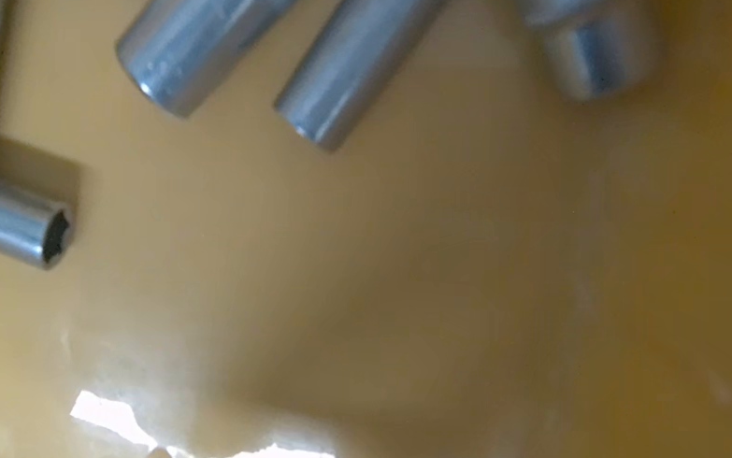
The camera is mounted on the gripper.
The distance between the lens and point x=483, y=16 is 100 mm.
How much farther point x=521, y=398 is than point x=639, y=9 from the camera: 22 mm.
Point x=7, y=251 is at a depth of 99 mm.
